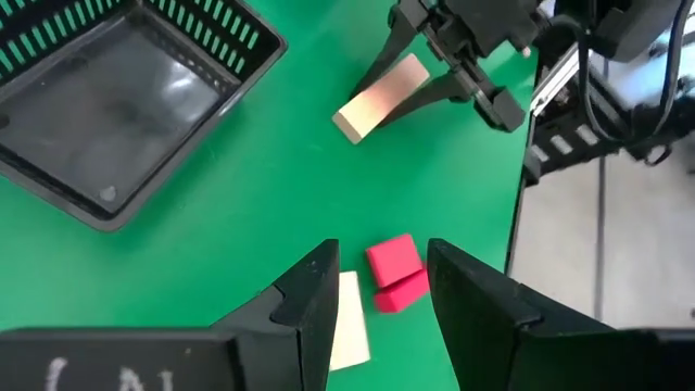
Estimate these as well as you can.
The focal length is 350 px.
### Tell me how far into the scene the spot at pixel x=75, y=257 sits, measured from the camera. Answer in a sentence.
Looking through the camera, the spot at pixel x=75, y=257 is about 179 mm away.

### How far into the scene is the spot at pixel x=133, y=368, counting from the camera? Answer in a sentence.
From where the picture was taken, the spot at pixel x=133, y=368 is about 36 mm away.

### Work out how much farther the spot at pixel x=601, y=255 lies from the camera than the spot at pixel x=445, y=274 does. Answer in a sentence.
Subtracting the depth of the spot at pixel x=445, y=274 from that of the spot at pixel x=601, y=255 gives 1773 mm.

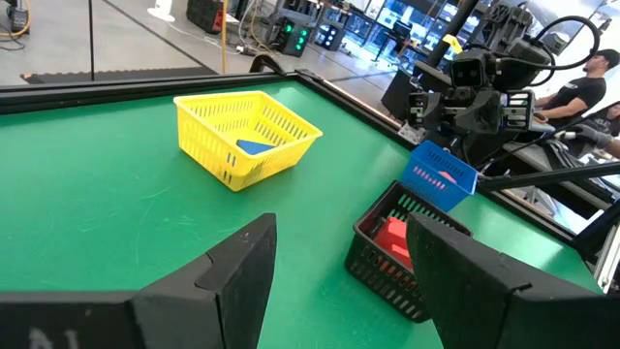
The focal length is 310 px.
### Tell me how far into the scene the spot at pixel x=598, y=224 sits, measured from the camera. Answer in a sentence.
Looking through the camera, the spot at pixel x=598, y=224 is about 603 mm away.

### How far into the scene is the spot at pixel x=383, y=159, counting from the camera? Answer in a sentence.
From where the picture was taken, the spot at pixel x=383, y=159 is about 584 mm away.

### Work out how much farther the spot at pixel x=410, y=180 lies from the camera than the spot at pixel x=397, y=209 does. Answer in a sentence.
Subtracting the depth of the spot at pixel x=397, y=209 from that of the spot at pixel x=410, y=180 gives 112 mm.

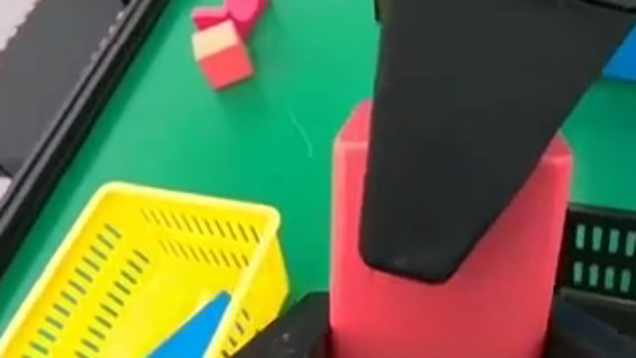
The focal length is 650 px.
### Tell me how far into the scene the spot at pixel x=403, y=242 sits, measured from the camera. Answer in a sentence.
Looking through the camera, the spot at pixel x=403, y=242 is about 74 mm away.

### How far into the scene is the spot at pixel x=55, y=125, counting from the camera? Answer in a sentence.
From where the picture was taken, the spot at pixel x=55, y=125 is about 477 mm away.

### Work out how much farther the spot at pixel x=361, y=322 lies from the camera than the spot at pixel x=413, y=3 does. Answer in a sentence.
Subtracting the depth of the spot at pixel x=413, y=3 from that of the spot at pixel x=361, y=322 gives 21 mm.

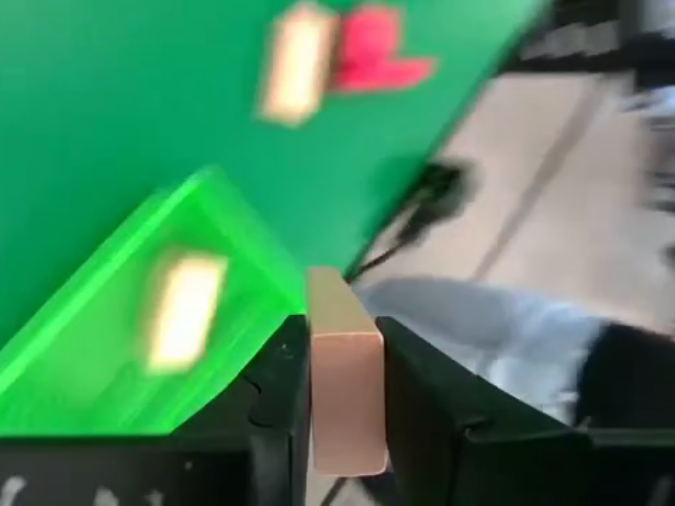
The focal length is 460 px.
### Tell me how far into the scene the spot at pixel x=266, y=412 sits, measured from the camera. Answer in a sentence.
Looking through the camera, the spot at pixel x=266, y=412 is about 59 mm away.

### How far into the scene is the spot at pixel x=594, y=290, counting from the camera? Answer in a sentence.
From where the picture was taken, the spot at pixel x=594, y=290 is about 3012 mm away.

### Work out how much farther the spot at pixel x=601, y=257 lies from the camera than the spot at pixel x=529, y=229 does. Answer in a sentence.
Subtracting the depth of the spot at pixel x=529, y=229 from that of the spot at pixel x=601, y=257 gives 655 mm.

